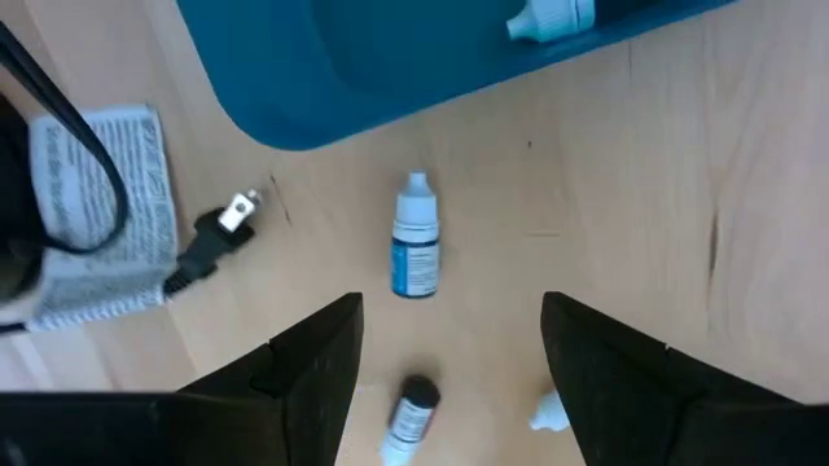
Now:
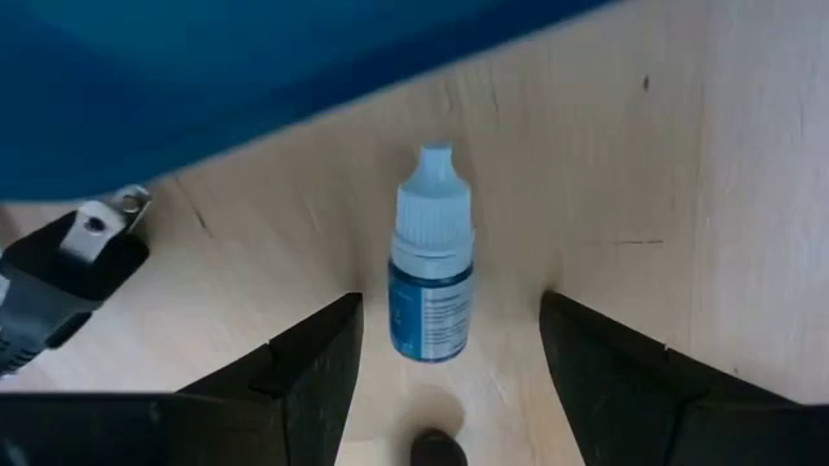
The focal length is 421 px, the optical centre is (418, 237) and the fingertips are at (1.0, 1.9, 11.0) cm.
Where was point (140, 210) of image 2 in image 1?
[257, 206]
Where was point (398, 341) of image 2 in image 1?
[394, 284]
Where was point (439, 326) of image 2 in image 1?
[417, 273]
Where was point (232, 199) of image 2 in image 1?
[306, 204]
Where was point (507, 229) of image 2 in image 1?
[463, 222]
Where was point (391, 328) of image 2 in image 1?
[391, 277]
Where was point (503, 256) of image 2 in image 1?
[462, 239]
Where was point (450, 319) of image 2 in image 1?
[423, 269]
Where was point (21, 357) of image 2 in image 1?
[182, 283]
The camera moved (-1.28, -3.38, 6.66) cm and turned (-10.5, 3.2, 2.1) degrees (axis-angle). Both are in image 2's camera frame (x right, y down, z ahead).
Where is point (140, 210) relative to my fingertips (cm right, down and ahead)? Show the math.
In image 1: (257, 206)
Lens distortion: small
With the camera's turn undone = (257, 206) rotated by (10.5, -3.2, -2.1) degrees = (221, 132)
Parallax in x = 221 - 140 = 81 px
Pixels from centre = 221 - 418 = -197 px
Depth = (focal length × move right - pixels from centre × move ahead) / parallax = (421 × (-1.28) - (-197) × 6.66) / 81 = (-538.88 - (-1312.02)) / 81 = 773.14 / 81 = 9.5 cm
Right of the camera = (x - centre x) × depth / focal length = (140 - 418) × 9.5 / 421 = -6.3 cm
Down from the camera = (y - centre y) × depth / focal length = (210 - 237) × 9.5 / 421 = -0.6 cm
Offset = (right, down, depth) - fingertips = (-6.3, -0.6, 9.5) - (1.0, 1.9, 11.0) = (-7.3, -2.5, -1.5) cm
Between the fingers? no
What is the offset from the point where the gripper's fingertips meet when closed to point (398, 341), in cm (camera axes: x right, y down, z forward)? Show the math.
In image 1: (394, 284)
Lens distortion: small
With the camera's turn undone = (394, 284) rotated by (10.5, -3.2, -2.1) degrees = (371, 208)
Parallax in y = 208 - 341 = -133 px
Pixels from centre = 208 - 237 = -29 px
Depth = (focal length × move down - pixels from centre × move ahead) / parallax = (421 × (-3.38) - (-29) × 6.66) / (-133) = (-1422.98 - (-193.14)) / (-133) = -1229.84 / (-133) = 9.2 cm
Right of the camera = (x - centre x) × depth / focal length = (398 - 418) × 9.2 / 421 = -0.4 cm
Down from the camera = (y - centre y) × depth / focal length = (341 - 237) × 9.2 / 421 = 2.3 cm
Offset = (right, down, depth) - fingertips = (-0.4, 2.3, 9.2) - (1.0, 1.9, 11.0) = (-1.4, 0.4, -1.8) cm
Between the fingers? yes
